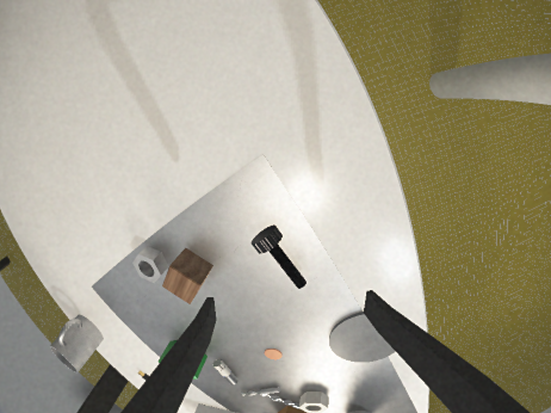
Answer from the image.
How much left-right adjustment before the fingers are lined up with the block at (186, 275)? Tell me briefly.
It comes to 0.082 m left.
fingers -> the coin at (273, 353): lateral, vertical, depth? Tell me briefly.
Shift 0.002 m left, 0.135 m down and 0.120 m forward.
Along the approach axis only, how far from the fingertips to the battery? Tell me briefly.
Approximately 0.142 m.
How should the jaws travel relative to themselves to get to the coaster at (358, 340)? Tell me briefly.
The coaster at (358, 340) is 0.087 m right, 0.096 m down and 0.085 m forward.
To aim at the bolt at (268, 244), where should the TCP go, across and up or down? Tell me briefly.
0.011 m left and 0.022 m up should do it.
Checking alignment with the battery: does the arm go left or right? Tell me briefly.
Left, I think.
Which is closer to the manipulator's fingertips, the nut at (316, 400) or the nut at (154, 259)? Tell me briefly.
The nut at (154, 259), it's closer.
